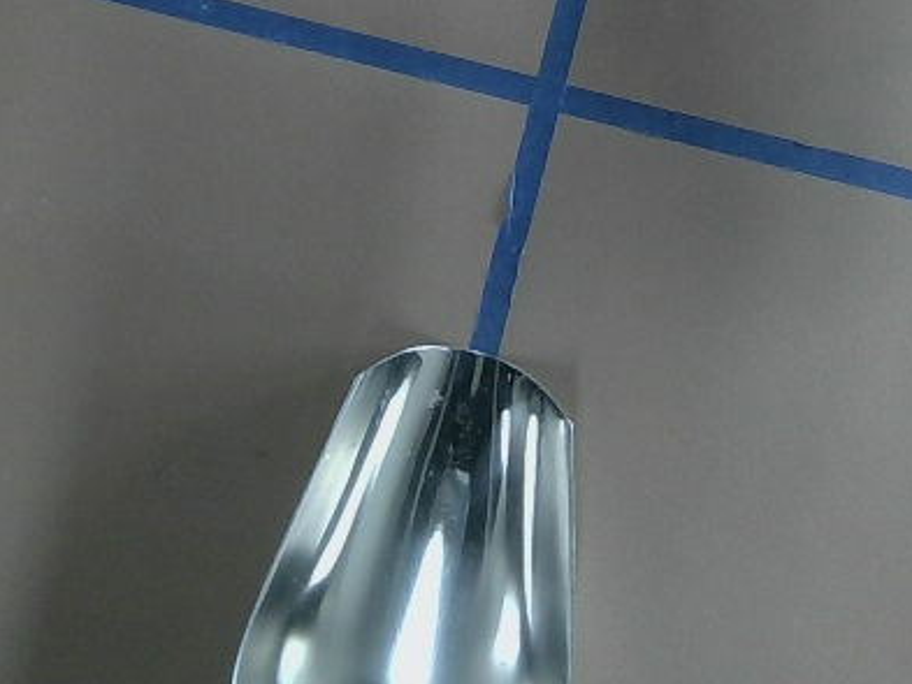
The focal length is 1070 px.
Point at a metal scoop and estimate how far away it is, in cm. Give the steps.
Pixel: (409, 629)
Endpoints: (279, 552), (572, 552)
Span in pixels = 572 − 279 = 293 px
Real span ≈ 8.9 cm
Depth = focal length × real span / span in pixels = 1070 × 8.9 / 293 = 32.5 cm
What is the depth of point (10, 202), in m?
0.349
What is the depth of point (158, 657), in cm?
34.3
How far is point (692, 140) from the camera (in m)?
0.359
